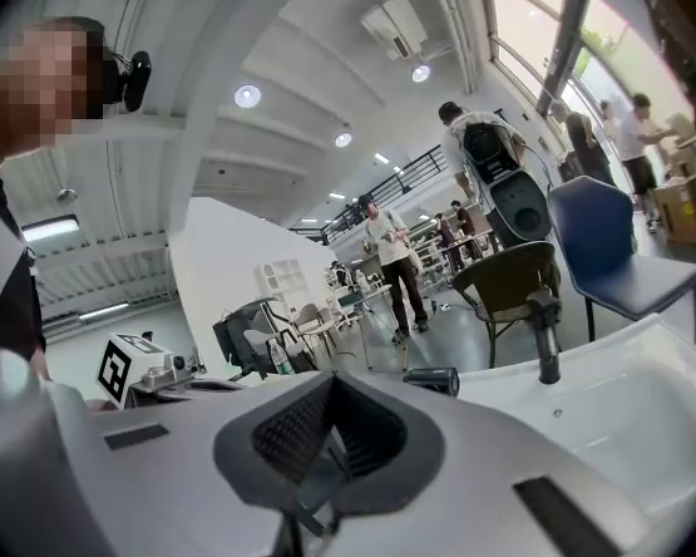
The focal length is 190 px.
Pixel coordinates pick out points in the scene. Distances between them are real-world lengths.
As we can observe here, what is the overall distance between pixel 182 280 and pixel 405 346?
2.752m

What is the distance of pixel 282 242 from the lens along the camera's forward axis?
13.411ft

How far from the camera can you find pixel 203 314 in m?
2.019

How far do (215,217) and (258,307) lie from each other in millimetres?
1976

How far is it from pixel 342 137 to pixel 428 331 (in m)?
5.440

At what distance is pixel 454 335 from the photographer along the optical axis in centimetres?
159.8

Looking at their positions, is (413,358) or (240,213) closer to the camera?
(413,358)

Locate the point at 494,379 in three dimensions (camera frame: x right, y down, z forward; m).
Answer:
(0.326, 0.220, 0.333)

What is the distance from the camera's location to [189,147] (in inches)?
43.27

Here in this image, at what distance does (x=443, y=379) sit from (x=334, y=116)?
254.18 inches

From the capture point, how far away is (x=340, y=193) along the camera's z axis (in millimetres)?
6428

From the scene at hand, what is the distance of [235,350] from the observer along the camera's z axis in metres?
1.921

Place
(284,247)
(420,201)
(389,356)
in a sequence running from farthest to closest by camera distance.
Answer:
(420,201) > (284,247) > (389,356)

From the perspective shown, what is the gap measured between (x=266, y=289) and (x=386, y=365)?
2467mm

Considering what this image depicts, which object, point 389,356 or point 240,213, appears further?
point 240,213

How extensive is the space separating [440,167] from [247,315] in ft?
19.809

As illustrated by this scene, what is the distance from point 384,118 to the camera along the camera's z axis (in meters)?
4.616

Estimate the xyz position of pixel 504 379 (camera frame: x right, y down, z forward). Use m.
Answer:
(0.340, 0.215, 0.316)

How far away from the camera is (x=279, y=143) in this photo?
15.166ft

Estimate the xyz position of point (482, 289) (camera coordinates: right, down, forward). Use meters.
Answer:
(0.585, 0.045, 0.738)

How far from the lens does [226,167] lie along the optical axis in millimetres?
4363

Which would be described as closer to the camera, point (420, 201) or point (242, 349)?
point (242, 349)

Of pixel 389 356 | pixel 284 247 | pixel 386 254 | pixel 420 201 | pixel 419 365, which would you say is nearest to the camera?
pixel 419 365
